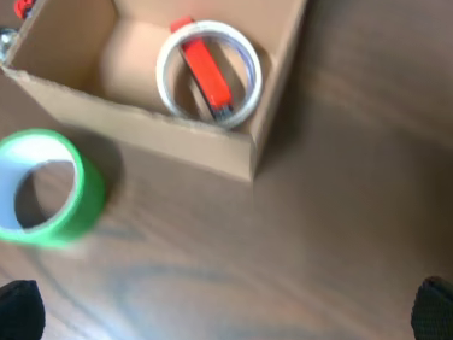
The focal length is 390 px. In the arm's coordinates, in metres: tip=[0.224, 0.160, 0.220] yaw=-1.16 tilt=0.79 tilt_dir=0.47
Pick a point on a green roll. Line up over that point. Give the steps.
Green roll: pixel (34, 147)
Where the gripper would land: (241, 312)
Gap right in the image ≈ -0.175 m
Gap up in the image ≈ 0.130 m
Image right, in the arm's axes = (cos(yaw), sin(yaw)) = (cos(-1.16), sin(-1.16)) = (0.399, -0.917)
Image up, in the arm's axes = (-sin(yaw), cos(yaw)) = (0.917, 0.399)
Move = gap right × image right + gap up × image up = -0.175 × (0.399, -0.917) + 0.130 × (0.917, 0.399) = (0.049, 0.212) m
Target = tip + move = (0.224, 0.160) + (0.049, 0.212) = (0.273, 0.372) m
Distance to move = √(0.049² + 0.212²) = 0.218 m
Lined up before moving (within 0.02 m)? 0.218 ≥ 0.02, so no
